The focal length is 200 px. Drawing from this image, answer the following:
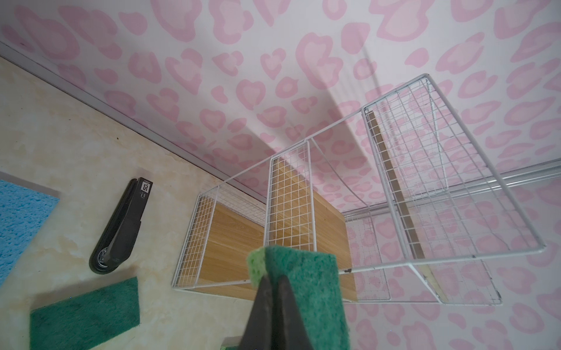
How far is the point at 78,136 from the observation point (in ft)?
1.128

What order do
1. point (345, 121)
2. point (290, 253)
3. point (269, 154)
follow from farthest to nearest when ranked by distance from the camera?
point (269, 154), point (345, 121), point (290, 253)

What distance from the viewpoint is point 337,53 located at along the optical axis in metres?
0.330

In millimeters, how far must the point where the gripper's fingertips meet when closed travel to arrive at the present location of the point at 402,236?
151

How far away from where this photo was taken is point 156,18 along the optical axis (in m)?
0.291

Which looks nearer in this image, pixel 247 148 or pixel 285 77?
pixel 285 77

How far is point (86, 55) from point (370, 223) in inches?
35.75

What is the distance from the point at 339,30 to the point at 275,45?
0.102 m

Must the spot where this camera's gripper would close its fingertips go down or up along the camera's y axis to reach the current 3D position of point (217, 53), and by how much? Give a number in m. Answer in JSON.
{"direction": "up", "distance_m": 0.242}

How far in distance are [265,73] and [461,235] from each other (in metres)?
0.732

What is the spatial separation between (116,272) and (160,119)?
29.2 cm

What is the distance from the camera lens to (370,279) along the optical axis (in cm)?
70.3

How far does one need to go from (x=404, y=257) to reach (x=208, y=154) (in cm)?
48.2

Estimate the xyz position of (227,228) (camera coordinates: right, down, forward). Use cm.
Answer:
(-12.0, 13.2, 51.7)

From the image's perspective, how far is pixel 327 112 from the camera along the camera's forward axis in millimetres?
425

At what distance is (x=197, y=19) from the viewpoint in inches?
11.51

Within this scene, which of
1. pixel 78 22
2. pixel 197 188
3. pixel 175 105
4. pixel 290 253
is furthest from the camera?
pixel 197 188

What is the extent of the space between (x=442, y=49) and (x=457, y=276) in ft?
1.924

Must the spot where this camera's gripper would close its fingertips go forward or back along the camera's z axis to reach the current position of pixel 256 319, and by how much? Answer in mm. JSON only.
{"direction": "back", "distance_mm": 26}

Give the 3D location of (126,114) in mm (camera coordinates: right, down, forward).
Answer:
(-321, -125, 430)

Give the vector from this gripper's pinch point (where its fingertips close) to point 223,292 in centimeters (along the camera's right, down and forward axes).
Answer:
(-11.5, 20.5, 36.1)

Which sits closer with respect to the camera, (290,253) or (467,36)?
(290,253)

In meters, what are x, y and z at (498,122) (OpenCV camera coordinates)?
(0.509, -0.111, 0.442)

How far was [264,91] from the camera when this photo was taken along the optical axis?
0.386 metres

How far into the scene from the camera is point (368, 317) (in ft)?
2.174

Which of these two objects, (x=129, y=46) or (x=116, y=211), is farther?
(x=116, y=211)

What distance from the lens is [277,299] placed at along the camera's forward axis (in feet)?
0.267
